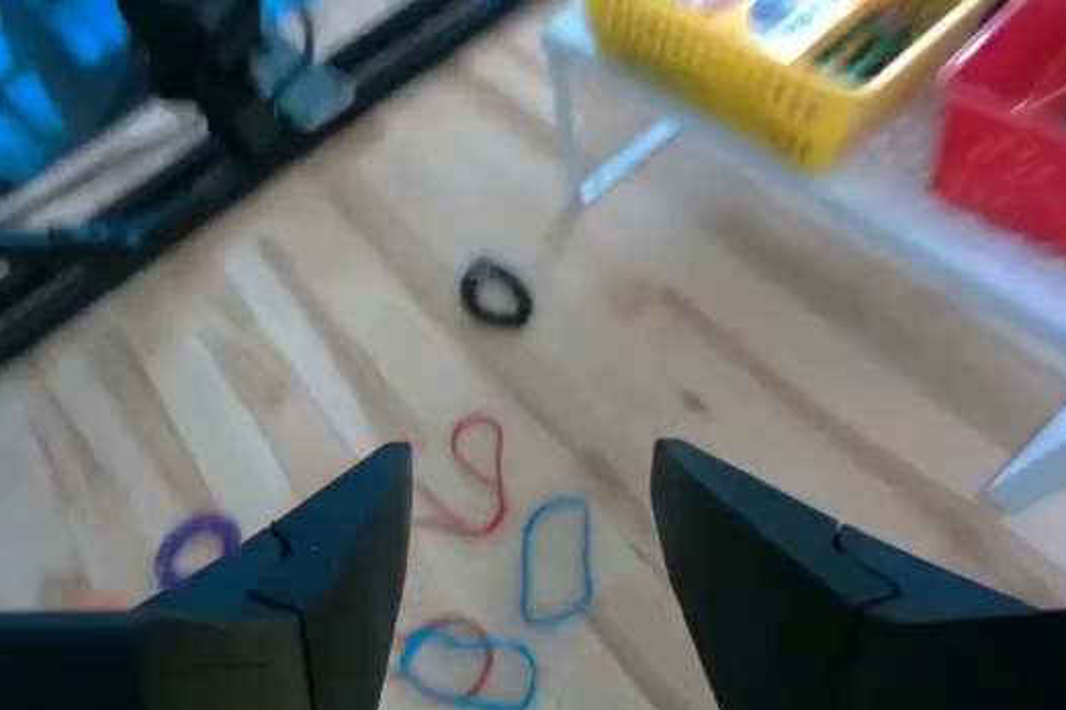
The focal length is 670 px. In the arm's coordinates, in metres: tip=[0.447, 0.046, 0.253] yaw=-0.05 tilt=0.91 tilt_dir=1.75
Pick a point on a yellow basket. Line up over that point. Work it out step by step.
Yellow basket: at (780, 101)
Going straight down, the gripper lands at: (650, 654)
Offset right in the picture ≈ 0.078 m
Offset up in the picture ≈ 0.173 m
Picture right, in the arm's axes = (cos(yaw), sin(yaw)) = (cos(-0.05), sin(-0.05)) = (0.999, -0.050)
Picture up, in the arm's axes = (-sin(yaw), cos(yaw)) = (0.050, 0.999)
Move = offset right * picture right + offset up * picture up = 0.078 * (0.999, -0.050) + 0.173 * (0.050, 0.999) = (0.087, 0.169) m
Goal = tip + move = (0.447, 0.046) + (0.087, 0.169) = (0.534, 0.215) m
Length of the move = sqrt(0.087^2 + 0.169^2) = 0.190 m
Lined up to begin with (within 0.02 m)? 0.190 >= 0.02, so no
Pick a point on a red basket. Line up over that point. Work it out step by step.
Red basket: at (1040, 172)
Going straight down, the gripper lands at: (650, 654)
Offset right in the picture ≈ 0.147 m
Offset up in the picture ≈ 0.122 m
Picture right, in the arm's axes = (cos(yaw), sin(yaw)) = (cos(-0.05), sin(-0.05)) = (0.999, -0.050)
Picture up, in the arm's axes = (-sin(yaw), cos(yaw)) = (0.050, 0.999)
Move = offset right * picture right + offset up * picture up = 0.147 * (0.999, -0.050) + 0.122 * (0.050, 0.999) = (0.153, 0.115) m
Goal = tip + move = (0.447, 0.046) + (0.153, 0.115) = (0.600, 0.161) m
Length of the move = sqrt(0.153^2 + 0.115^2) = 0.191 m
Lined up to begin with (within 0.02 m)? 0.191 >= 0.02, so no
